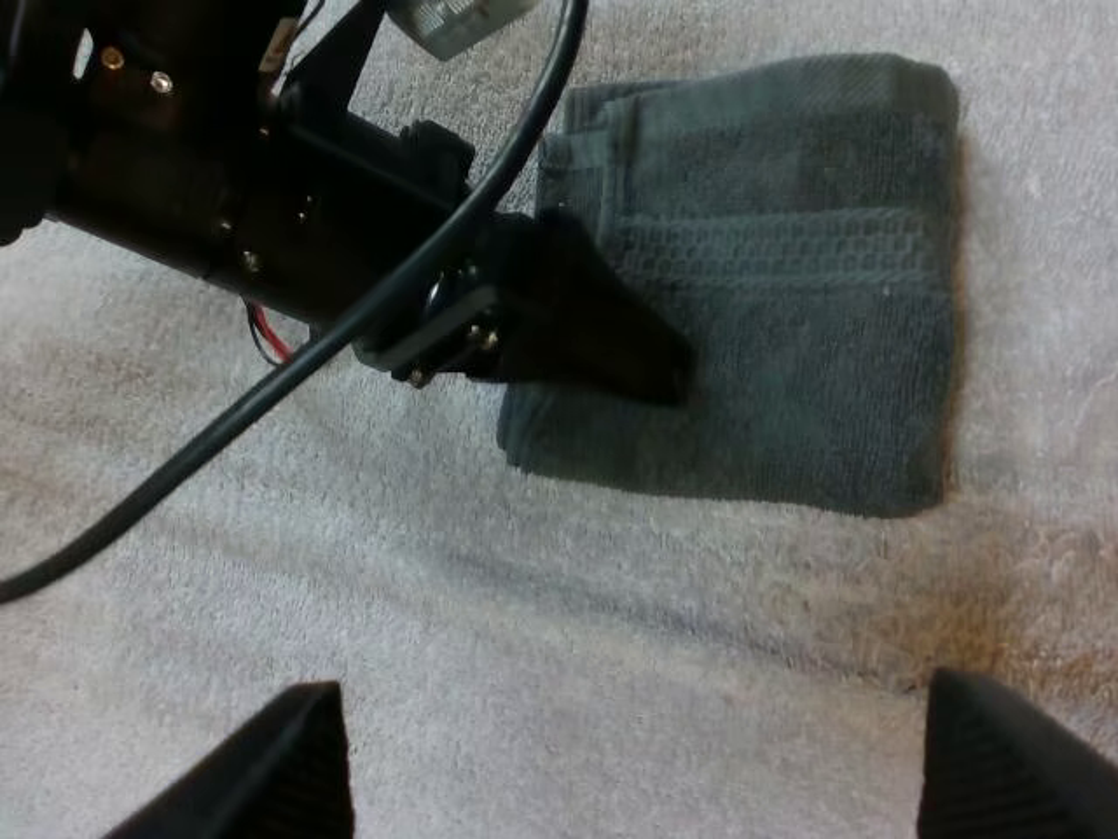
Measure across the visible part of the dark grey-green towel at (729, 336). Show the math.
Physical size ≈ 15.0 cm
Edges: (717, 496), (749, 73)
Size in pixels = √((749 − 717)² + (496 − 73)²) = 424 px
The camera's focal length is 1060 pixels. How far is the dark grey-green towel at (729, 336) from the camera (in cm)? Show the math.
Depth = focal length × physical size / size in pixels = 1060 × 15.0 / 424 = 37.5 cm
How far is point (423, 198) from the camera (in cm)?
28.2
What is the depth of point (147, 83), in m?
0.244
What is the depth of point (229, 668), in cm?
43.4
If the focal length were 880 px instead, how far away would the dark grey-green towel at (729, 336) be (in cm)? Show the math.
Depth = focal length × physical size / size in pixels = 880 × 15.0 / 424 = 31.1 cm
